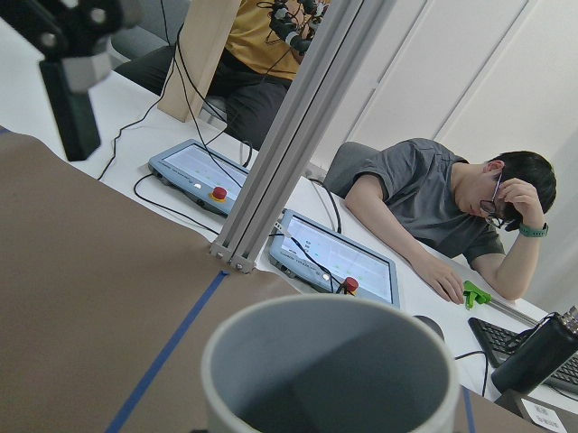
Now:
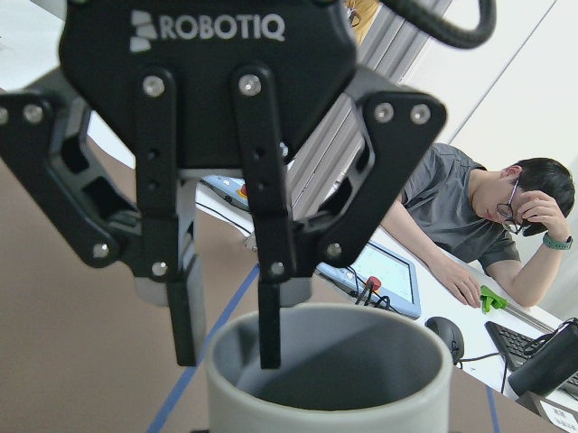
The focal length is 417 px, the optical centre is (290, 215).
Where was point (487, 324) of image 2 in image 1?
[470, 320]
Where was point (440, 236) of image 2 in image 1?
[423, 232]
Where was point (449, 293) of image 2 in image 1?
[431, 290]
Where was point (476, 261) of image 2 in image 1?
[461, 255]
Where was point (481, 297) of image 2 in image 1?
[465, 292]
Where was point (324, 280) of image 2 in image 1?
[299, 282]
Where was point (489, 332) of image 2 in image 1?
[473, 329]
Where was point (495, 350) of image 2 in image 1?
[478, 347]
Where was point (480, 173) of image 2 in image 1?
[462, 167]
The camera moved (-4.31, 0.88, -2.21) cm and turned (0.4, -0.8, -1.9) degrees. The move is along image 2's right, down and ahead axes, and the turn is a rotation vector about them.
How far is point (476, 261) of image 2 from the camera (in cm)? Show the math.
In image 1: (461, 255)
Lens distortion: small
Corrected for the turn = (461, 255) rotated by (-0.4, 0.8, 1.9) degrees = (466, 264)
Disparity in x = 466 - 476 = -10 px
Pixels from centre = 466 - 290 = 176 px
Depth = (focal length * move right - pixels from centre * move ahead) / disparity = (417 * (-4.31) - 176 * (-2.21)) / (-10) = (-1797.27 - (-388.96)) / (-10) = -1408.31 / (-10) = 140.8 cm
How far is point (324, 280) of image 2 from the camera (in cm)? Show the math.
In image 1: (299, 282)
Lens distortion: small
Corrected for the turn = (299, 282) rotated by (-0.4, 0.8, 1.9) degrees = (303, 285)
Disparity in x = 303 - 324 = -21 px
Pixels from centre = 303 - 290 = 13 px
Depth = (focal length * move right - pixels from centre * move ahead) / disparity = (417 * (-4.31) - 13 * (-2.21)) / (-21) = (-1797.27 - (-28.73)) / (-21) = -1768.54 / (-21) = 84.2 cm
